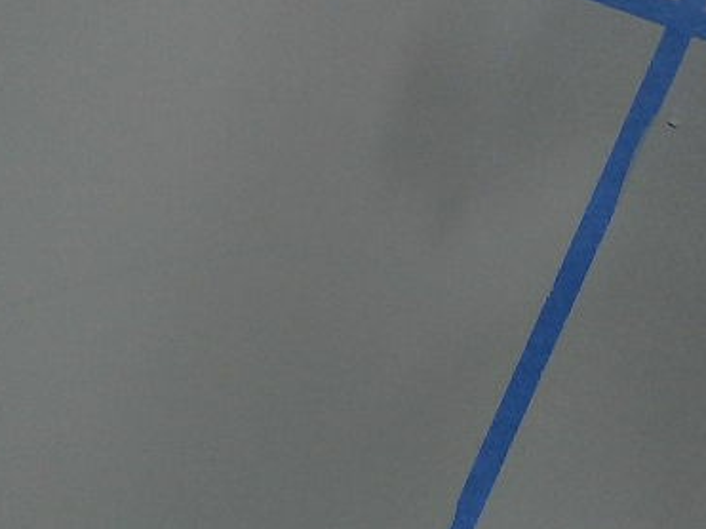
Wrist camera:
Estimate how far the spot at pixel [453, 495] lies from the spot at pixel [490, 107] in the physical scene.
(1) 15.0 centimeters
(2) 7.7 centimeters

(1) 15.0 centimeters

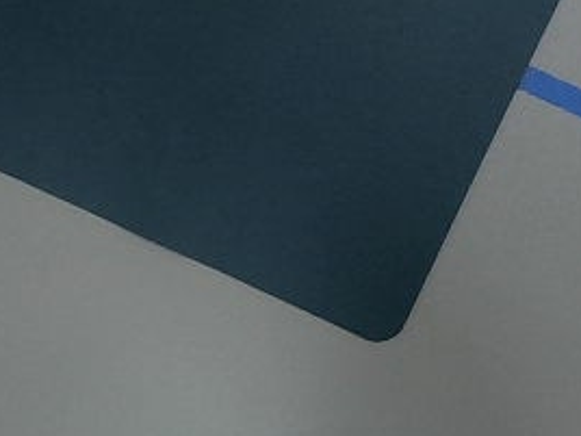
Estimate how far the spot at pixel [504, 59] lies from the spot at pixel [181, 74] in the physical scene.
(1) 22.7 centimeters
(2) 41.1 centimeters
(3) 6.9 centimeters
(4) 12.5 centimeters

(4) 12.5 centimeters

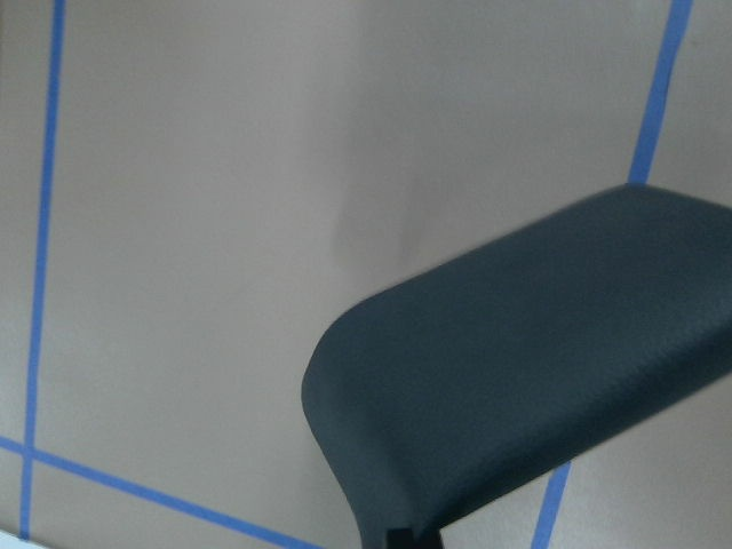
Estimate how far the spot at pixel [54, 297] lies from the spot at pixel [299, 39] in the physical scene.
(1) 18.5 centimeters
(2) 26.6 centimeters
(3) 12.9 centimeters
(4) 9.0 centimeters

(2) 26.6 centimeters

